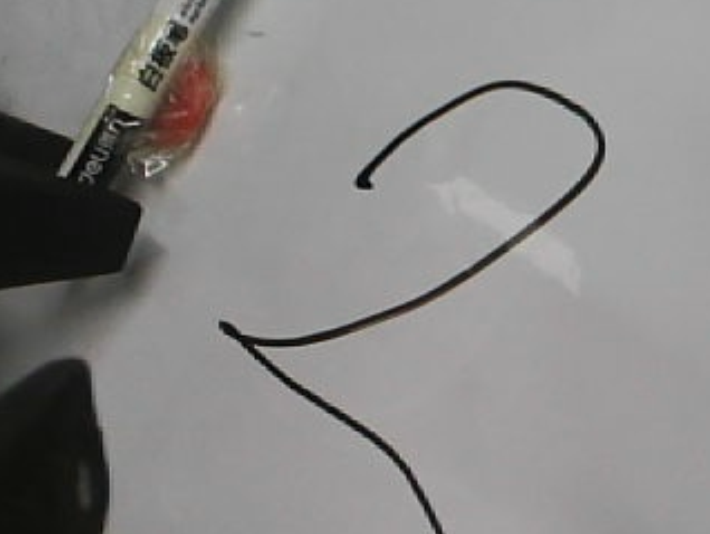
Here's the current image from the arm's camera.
Straight-line distance, point column 403, row 322 to point column 128, row 193 in metres?
0.114 metres
How far away from the viewer does point column 88, row 459 sit in metres?
0.112 metres
How far is point column 661, row 443 from where the picture was taken in metres?
0.238 metres
please estimate depth for point column 612, row 164
Measure in metres.
0.255 metres
Out of point column 128, row 193 and point column 521, row 106, which one is the farther away?
point column 128, row 193
